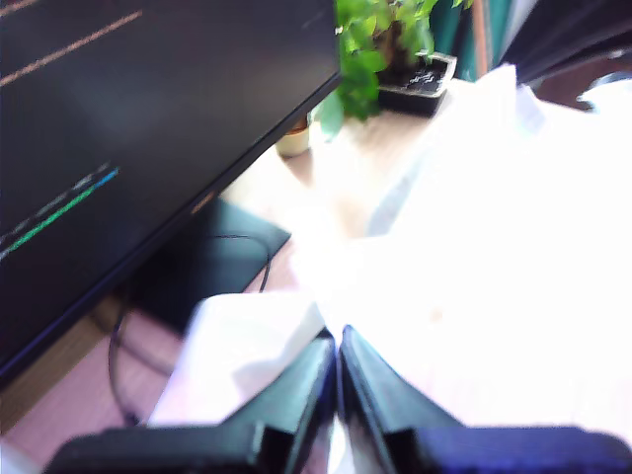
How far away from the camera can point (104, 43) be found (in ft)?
0.993

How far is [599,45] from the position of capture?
177 millimetres

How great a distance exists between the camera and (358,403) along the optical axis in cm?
9.5

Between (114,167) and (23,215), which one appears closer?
(23,215)

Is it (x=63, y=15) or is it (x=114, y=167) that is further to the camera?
(x=114, y=167)

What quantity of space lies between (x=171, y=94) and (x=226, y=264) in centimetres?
21.3

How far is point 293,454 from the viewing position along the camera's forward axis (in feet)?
0.241

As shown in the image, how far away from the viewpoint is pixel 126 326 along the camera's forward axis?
1.560 ft

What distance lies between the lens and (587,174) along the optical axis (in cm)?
62.5

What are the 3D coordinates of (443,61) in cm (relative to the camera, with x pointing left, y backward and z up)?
(-20.3, -75.2, 30.3)

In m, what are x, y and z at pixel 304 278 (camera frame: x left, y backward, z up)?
(0.021, -0.514, -0.042)

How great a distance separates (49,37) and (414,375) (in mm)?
398

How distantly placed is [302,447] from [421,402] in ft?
0.080

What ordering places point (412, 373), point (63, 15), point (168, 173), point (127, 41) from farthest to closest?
point (412, 373) > point (168, 173) > point (127, 41) > point (63, 15)

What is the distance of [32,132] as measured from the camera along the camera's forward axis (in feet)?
0.928

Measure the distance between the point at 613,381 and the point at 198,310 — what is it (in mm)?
421

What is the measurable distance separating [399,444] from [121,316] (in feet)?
1.563

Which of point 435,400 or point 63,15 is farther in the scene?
point 435,400

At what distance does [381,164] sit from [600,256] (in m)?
0.299

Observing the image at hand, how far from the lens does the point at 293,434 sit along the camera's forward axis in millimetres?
74

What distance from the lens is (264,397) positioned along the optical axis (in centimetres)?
9.0

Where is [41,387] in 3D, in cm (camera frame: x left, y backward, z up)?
(27.1, -43.3, -14.0)

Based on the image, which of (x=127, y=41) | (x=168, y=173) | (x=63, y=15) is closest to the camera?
(x=63, y=15)
